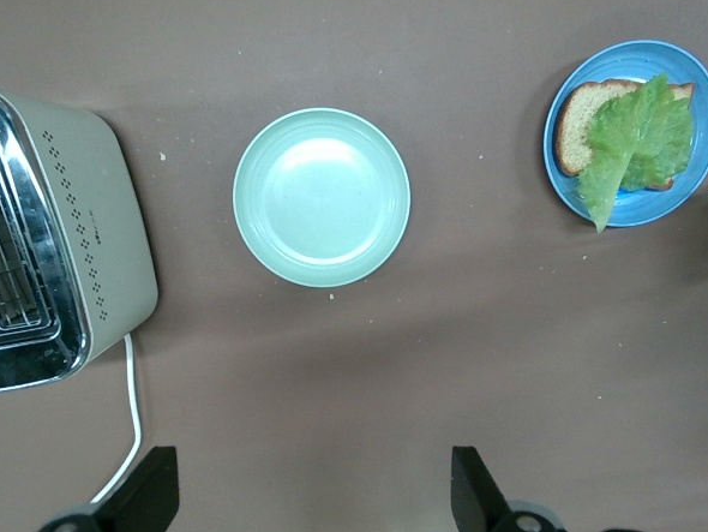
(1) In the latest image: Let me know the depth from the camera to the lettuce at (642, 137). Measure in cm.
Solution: 49.6
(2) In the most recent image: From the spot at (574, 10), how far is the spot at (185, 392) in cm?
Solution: 63.9
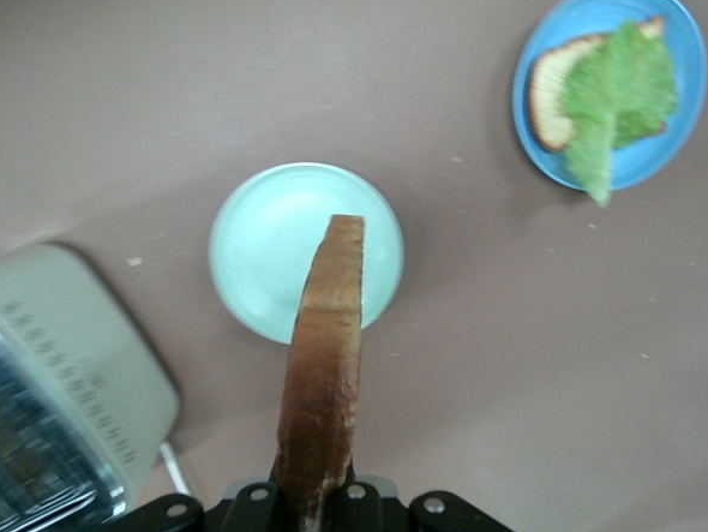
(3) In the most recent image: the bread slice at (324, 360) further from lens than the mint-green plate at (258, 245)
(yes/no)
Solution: no
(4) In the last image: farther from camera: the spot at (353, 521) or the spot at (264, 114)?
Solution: spot at (264, 114)
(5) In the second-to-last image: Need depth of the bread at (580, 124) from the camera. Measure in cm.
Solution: 51.7
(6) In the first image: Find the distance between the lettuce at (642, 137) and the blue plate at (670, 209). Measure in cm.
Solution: 10.4
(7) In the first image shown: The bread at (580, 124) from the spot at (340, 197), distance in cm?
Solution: 27.7
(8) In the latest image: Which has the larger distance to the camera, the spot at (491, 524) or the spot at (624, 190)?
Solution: spot at (624, 190)
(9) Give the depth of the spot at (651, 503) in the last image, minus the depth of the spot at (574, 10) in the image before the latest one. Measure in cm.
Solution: 13.0
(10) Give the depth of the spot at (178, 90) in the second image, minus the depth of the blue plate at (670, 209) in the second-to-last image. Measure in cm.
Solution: -8.0
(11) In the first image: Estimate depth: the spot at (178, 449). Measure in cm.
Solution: 60.3
